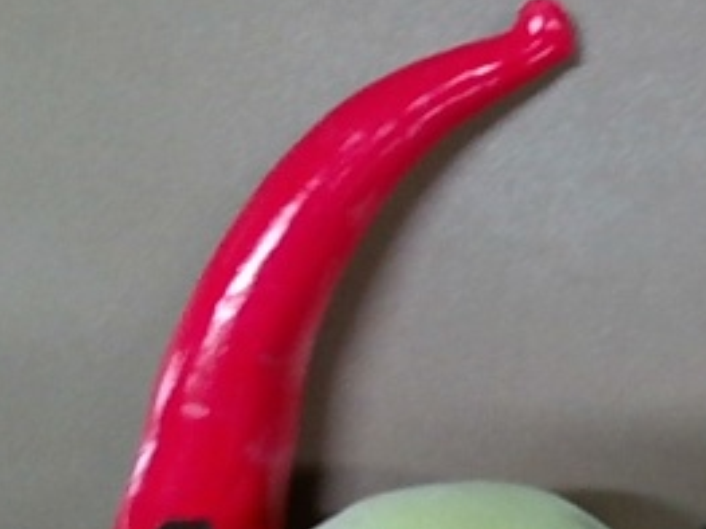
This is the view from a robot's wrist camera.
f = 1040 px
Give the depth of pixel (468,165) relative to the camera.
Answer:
19.7 cm
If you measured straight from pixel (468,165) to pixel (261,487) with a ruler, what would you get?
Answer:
7.0 cm
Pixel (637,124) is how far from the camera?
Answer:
18.6 cm
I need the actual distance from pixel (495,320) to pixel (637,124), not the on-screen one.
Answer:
4.5 cm
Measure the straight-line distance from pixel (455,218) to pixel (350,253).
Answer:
2.1 cm
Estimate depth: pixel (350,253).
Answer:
19.9 cm
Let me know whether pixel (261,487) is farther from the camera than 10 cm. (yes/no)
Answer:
yes
